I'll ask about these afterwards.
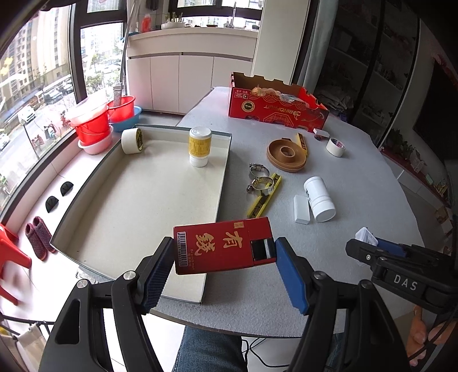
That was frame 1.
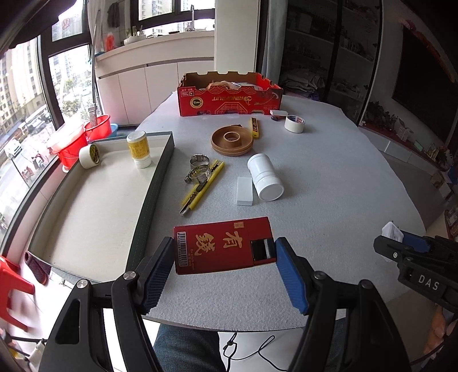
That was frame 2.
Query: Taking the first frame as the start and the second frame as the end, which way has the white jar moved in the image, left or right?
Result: right
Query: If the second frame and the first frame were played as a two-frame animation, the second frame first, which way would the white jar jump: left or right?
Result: left
